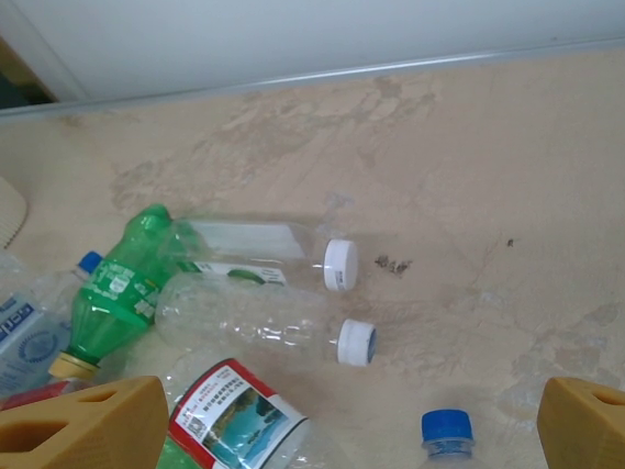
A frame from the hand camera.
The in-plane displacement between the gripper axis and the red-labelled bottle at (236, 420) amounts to 68mm to the left and 135mm down.
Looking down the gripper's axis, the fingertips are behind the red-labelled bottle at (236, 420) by 109mm.
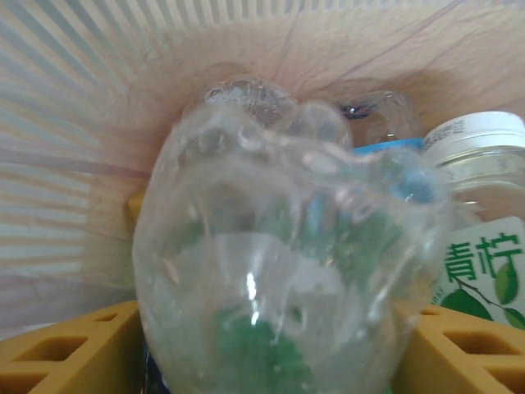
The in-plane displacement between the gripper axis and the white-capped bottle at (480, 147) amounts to 86mm to the right and 34mm up.
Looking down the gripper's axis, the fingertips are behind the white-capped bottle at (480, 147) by 52mm.
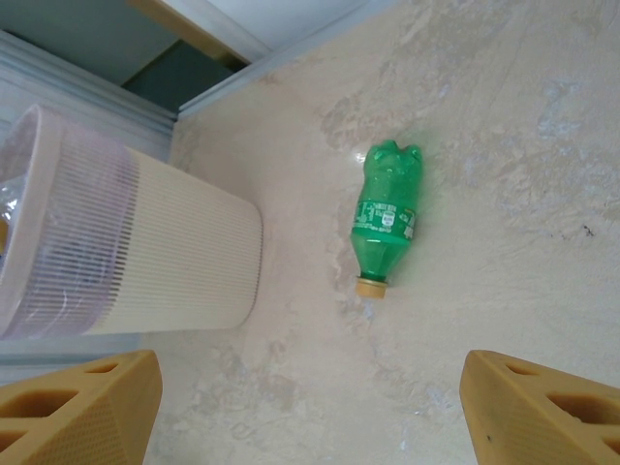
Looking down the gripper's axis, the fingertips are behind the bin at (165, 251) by 325mm.
